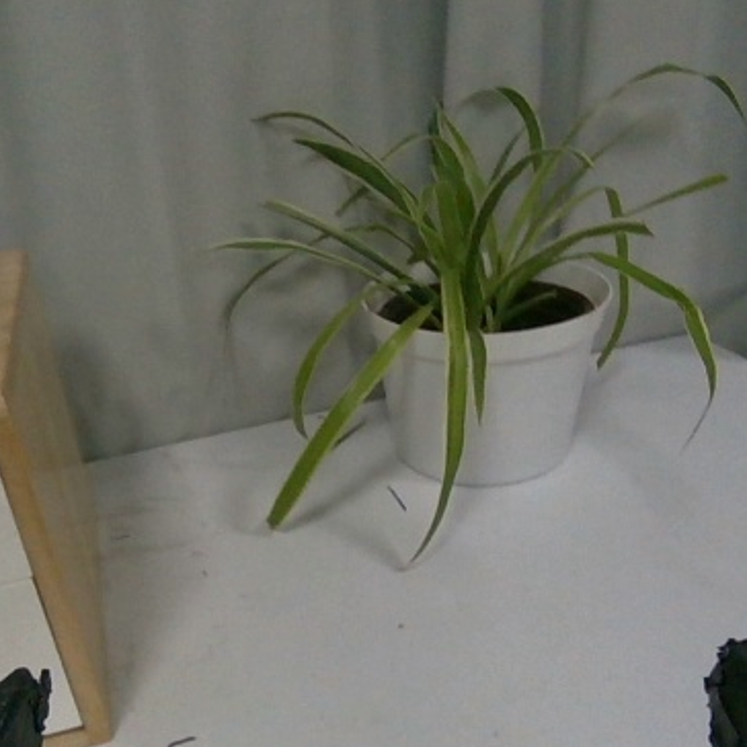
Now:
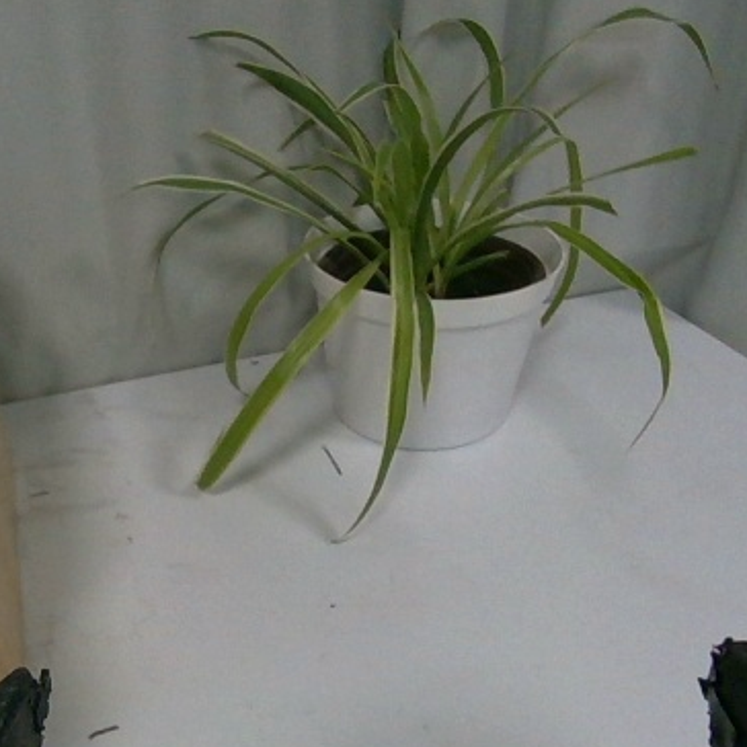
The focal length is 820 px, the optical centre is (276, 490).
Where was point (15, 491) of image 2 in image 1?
[98, 534]
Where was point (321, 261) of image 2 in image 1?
[379, 311]
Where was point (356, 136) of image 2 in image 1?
[406, 197]
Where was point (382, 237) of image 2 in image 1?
[436, 286]
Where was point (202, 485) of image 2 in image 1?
[271, 523]
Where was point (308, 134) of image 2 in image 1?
[363, 200]
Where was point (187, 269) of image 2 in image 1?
[255, 328]
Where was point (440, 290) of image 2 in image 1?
[492, 330]
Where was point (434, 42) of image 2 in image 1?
[473, 109]
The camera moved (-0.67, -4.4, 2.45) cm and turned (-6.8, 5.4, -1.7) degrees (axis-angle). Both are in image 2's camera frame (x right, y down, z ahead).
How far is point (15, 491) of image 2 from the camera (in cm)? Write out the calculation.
In image 1: (98, 534)
Lens distortion: small
Corrected for the turn = (98, 534) rotated by (6.8, -5.4, 1.7) degrees = (15, 430)
Parallax in y = 430 - 491 = -61 px
Pixels from centre = 430 - 490 = -60 px
Depth = (focal length * move down - pixels from centre * move ahead) / parallax = (820 * (-4.4) - (-60) * 2.45) / (-61) = (-3608 - (-147)) / (-61) = -3461 / (-61) = 56.7 cm
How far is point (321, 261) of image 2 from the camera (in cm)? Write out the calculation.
In image 1: (379, 311)
Lens distortion: small
Corrected for the turn = (379, 311) rotated by (6.8, -5.4, 1.7) degrees = (310, 210)
Parallax in y = 210 - 261 = -51 px
Pixels from centre = 210 - 490 = -280 px
Depth = (focal length * move down - pixels from centre * move ahead) / parallax = (820 * (-4.4) - (-280) * 2.45) / (-51) = (-3608 - (-686)) / (-51) = -2922 / (-51) = 57.3 cm
